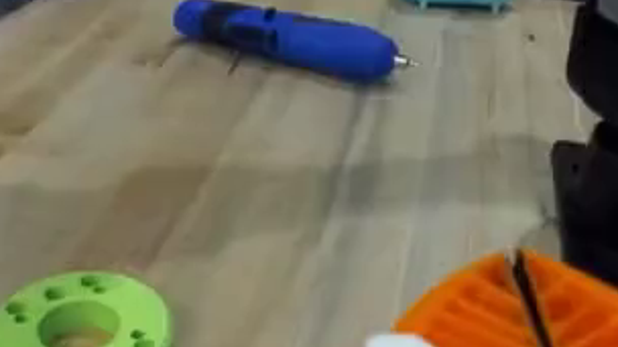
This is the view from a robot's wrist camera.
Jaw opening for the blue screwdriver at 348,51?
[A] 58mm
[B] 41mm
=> B
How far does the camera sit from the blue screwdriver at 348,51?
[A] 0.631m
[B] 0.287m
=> A
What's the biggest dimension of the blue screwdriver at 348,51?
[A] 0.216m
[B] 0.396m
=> A
